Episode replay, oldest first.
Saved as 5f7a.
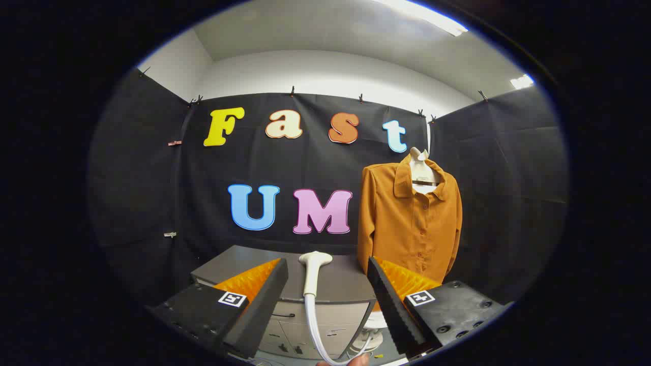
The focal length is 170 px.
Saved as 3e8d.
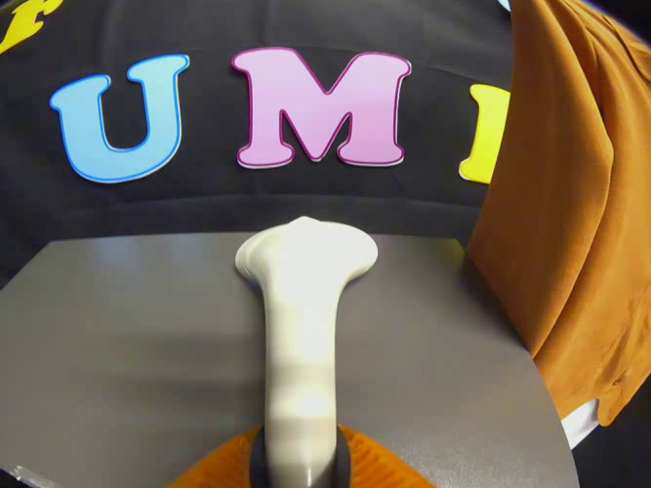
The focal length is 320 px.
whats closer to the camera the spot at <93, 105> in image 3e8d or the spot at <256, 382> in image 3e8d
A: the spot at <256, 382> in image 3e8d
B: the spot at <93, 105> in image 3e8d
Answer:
A
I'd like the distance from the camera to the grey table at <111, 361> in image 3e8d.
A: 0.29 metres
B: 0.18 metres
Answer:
B
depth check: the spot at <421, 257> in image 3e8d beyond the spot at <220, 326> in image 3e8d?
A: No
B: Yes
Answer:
B
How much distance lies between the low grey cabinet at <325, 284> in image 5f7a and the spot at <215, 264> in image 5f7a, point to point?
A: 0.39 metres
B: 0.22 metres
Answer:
A
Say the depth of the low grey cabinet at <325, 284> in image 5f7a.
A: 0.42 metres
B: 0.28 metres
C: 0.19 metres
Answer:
A
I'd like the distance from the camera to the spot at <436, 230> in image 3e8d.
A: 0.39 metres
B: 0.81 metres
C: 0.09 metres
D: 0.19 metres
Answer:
B
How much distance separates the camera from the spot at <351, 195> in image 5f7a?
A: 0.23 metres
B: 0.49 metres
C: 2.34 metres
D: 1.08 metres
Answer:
D
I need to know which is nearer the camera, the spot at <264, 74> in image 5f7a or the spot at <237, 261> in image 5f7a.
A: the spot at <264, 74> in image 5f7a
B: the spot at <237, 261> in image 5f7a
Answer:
B
